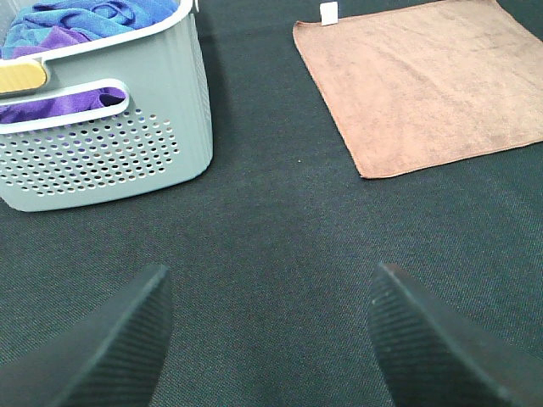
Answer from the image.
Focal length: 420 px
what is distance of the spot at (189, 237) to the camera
The spot at (189, 237) is at a depth of 42.2 cm.
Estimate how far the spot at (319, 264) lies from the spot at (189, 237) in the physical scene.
distance from the spot at (189, 237) to the spot at (319, 264) is roughly 13.2 cm
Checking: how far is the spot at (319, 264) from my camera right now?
The spot at (319, 264) is at a depth of 39.4 cm.
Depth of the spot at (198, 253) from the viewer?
The depth at the spot at (198, 253) is 41.0 cm.
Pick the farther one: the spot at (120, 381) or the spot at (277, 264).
Comparing the spot at (277, 264) and the spot at (120, 381), the more distant object is the spot at (277, 264).
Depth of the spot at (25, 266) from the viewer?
The depth of the spot at (25, 266) is 41.0 cm.
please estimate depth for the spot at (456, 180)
The range from the camera to the spot at (456, 180) is 45.3 cm.
